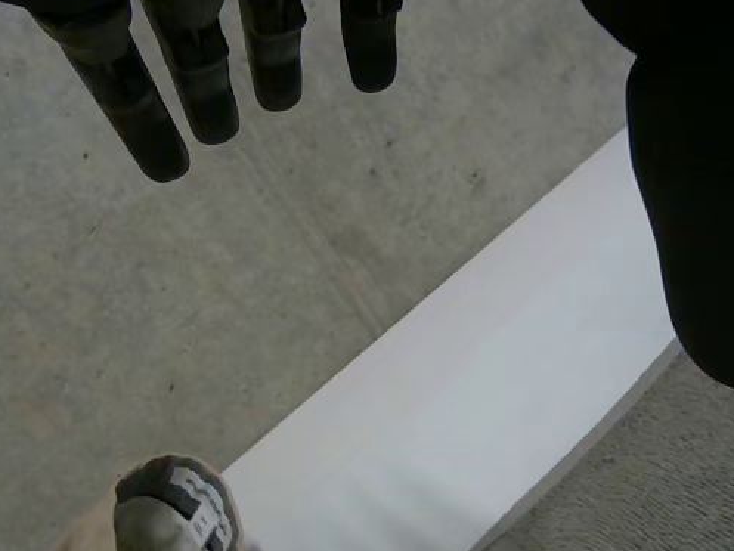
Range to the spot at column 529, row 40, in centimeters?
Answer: 74.8
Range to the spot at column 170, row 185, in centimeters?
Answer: 57.4
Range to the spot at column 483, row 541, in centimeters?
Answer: 28.4
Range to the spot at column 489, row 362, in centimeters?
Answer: 44.2
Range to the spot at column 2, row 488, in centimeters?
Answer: 51.5
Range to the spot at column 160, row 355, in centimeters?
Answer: 56.8
